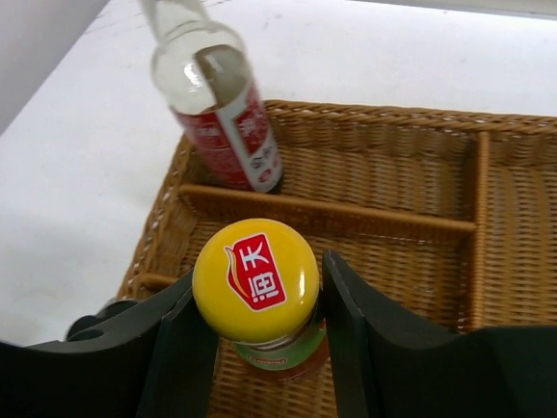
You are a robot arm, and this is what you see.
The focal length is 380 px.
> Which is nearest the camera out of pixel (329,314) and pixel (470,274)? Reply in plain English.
In this photo, of pixel (329,314) and pixel (470,274), the one closer to the camera is pixel (329,314).
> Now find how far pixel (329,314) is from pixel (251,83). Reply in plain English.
The estimated distance from pixel (329,314) to pixel (251,83) is 18.3 cm.
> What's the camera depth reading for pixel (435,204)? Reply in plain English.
From the lens, pixel (435,204) is about 34.9 cm away.
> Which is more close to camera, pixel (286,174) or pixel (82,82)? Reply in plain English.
The nearer to the camera, of pixel (286,174) and pixel (82,82), is pixel (286,174).
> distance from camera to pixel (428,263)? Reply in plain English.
From the lens, pixel (428,263) is about 32.6 cm away.
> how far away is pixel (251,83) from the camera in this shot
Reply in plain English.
Pixel (251,83) has a depth from the camera of 25.9 cm.
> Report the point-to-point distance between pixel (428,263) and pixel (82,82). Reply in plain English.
The real-world distance between pixel (428,263) and pixel (82,82) is approximately 51.7 cm.
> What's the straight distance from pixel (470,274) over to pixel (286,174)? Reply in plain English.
Going straight from pixel (470,274) to pixel (286,174) covers 19.9 cm.
